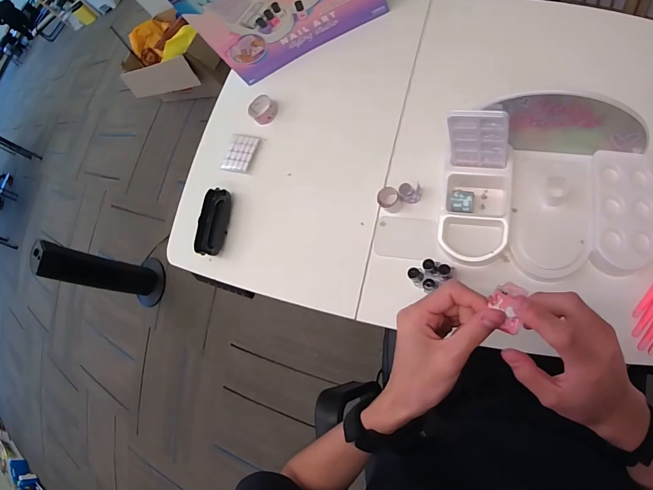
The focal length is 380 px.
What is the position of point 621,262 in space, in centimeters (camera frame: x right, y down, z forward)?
(35.2, 2.9, 35.2)

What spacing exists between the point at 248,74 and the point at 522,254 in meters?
0.571

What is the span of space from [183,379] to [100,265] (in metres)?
1.069

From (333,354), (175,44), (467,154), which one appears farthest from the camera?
(175,44)

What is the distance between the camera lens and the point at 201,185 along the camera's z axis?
68.2 cm

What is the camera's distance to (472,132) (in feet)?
1.302

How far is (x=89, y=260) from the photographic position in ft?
7.222

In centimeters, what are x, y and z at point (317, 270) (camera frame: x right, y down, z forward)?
(-1.3, 3.8, 55.4)

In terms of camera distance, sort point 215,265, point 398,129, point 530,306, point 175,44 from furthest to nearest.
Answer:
point 175,44 → point 215,265 → point 398,129 → point 530,306

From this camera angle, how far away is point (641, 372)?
485mm

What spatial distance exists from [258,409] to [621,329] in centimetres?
131.5

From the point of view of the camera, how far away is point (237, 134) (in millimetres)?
662

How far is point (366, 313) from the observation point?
0.507 meters

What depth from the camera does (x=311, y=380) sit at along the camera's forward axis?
1.339 meters

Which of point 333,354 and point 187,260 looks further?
point 333,354

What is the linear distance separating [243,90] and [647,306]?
0.780m

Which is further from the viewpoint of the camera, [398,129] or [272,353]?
[272,353]

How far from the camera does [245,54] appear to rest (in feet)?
2.032

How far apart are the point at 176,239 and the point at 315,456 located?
1.577 feet

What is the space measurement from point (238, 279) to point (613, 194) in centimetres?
56.6

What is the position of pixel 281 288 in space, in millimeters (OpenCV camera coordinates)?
(-70, 66, 572)

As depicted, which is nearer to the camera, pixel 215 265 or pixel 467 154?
pixel 467 154

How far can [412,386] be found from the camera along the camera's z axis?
11.44 inches
